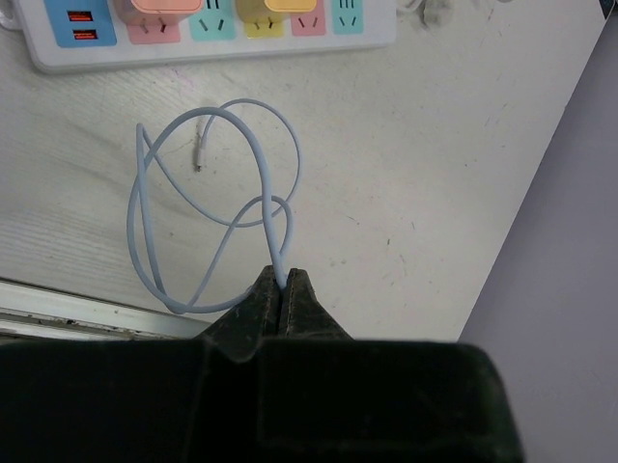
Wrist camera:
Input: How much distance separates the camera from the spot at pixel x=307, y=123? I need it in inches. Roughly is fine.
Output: Approximately 15 in.
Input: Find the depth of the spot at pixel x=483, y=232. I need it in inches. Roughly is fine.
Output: It's roughly 24 in from the lens.
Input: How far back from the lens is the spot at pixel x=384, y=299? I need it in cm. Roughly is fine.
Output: The depth is 51 cm.
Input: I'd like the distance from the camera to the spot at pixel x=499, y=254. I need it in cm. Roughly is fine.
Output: 66 cm from the camera.
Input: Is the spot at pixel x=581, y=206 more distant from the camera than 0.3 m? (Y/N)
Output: Y
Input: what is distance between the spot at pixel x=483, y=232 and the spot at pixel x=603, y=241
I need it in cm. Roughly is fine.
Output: Just about 18 cm.
